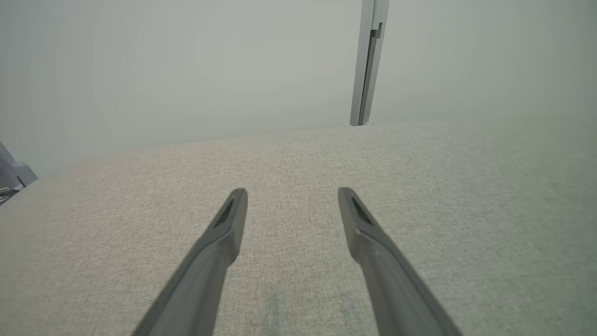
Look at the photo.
- Which of these is closer to the viewer: pixel (152, 94) or pixel (135, 227)?
- For pixel (152, 94) versus pixel (135, 227), closer to the camera is pixel (135, 227).
- What's the camera depth reading for pixel (270, 207)? Roughly is fine.
- In this image, the depth of pixel (270, 207) is roughly 22 centimeters.
- In this picture, how far from the camera is pixel (90, 260)? Roughly is fine.
- The camera is separated from pixel (90, 260) by 18 centimeters.
- Pixel (91, 263) and pixel (536, 146): which of them is farther from the lens?
- Out of pixel (91, 263) and pixel (536, 146), the one further from the camera is pixel (536, 146).
- Can you tell how far pixel (163, 131) is from the camera? Roughly is fine.
- The camera is separated from pixel (163, 131) by 63 centimeters.
